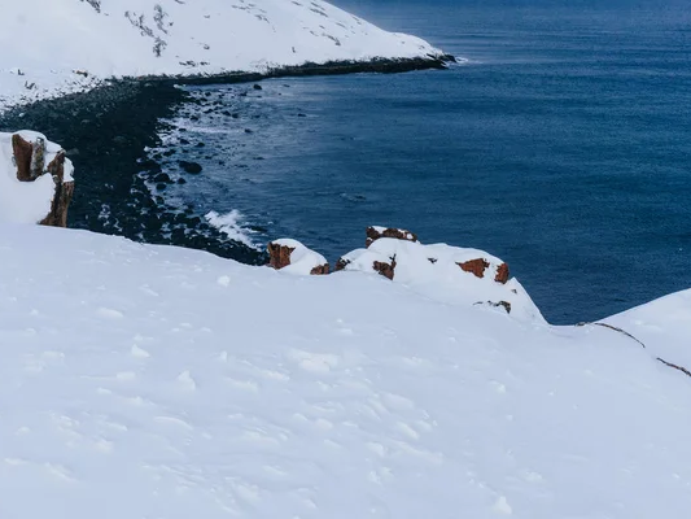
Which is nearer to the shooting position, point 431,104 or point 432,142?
point 432,142

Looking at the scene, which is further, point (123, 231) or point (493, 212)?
point (493, 212)

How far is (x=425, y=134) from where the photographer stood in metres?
52.7

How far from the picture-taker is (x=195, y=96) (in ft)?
195

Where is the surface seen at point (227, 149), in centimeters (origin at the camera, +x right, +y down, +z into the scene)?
(-646, -600, 4504)

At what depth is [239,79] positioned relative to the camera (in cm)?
6824

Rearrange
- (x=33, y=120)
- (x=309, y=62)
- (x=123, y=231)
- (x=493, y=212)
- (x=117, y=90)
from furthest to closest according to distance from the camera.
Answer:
(x=309, y=62)
(x=117, y=90)
(x=33, y=120)
(x=493, y=212)
(x=123, y=231)

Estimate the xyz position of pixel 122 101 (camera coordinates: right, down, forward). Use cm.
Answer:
(-1435, -1014, 5299)

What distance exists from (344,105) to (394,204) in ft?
84.5

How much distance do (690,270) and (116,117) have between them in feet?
108

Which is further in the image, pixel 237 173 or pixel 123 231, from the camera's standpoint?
pixel 237 173

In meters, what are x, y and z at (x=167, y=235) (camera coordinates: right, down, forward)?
(-6.48, -0.88, 30.02)

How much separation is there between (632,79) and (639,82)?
192cm

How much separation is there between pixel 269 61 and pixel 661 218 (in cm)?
4476

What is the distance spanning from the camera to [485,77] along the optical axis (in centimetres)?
7712

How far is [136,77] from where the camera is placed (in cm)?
6159

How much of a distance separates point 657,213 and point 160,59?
1698 inches

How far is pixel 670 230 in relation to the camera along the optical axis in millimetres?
34799

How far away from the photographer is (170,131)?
157 ft

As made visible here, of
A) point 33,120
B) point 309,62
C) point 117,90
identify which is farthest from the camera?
point 309,62

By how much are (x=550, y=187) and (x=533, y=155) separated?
283 inches

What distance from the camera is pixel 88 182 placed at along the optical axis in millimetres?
35186

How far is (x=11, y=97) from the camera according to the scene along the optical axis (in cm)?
4698
